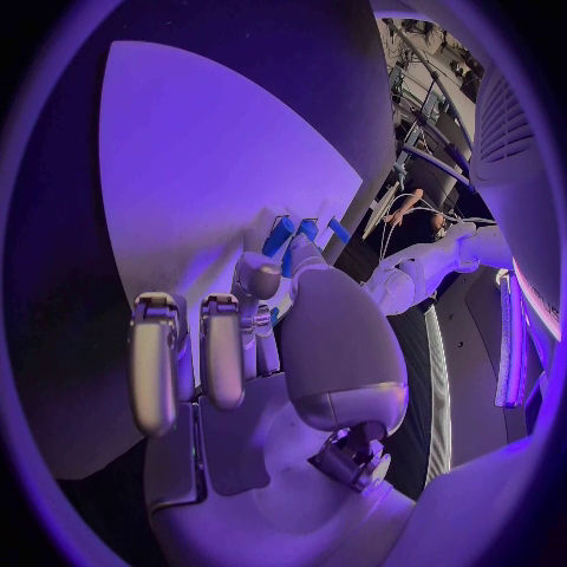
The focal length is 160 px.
What's the depth of the surface at x=225, y=234 in this frame? Answer in millimeters. Answer in a sentence. Answer: The depth is 113 millimeters.
For this image, determine the depth of the surface at x=261, y=142. Answer in millimeters. Tell me briefly. Answer: 87 millimeters or so.
Range to the surface at x=356, y=191? Answer in millimeters. Answer in a sentence. Answer: I'd say 290 millimeters.
What is the true 3D distance from the surface at x=261, y=142 to the surface at x=356, y=191? Answer in millimeters. Tell me briefly. Answer: Approximately 278 millimeters.
Distance of the surface at x=154, y=280 from the lens? Answer in millimeters. Tell me briefly. Answer: About 84 millimeters from the camera.
From the camera, how far is the surface at x=264, y=182? Answer in millimeters. Tell me briefly. Answer: 110 millimeters.
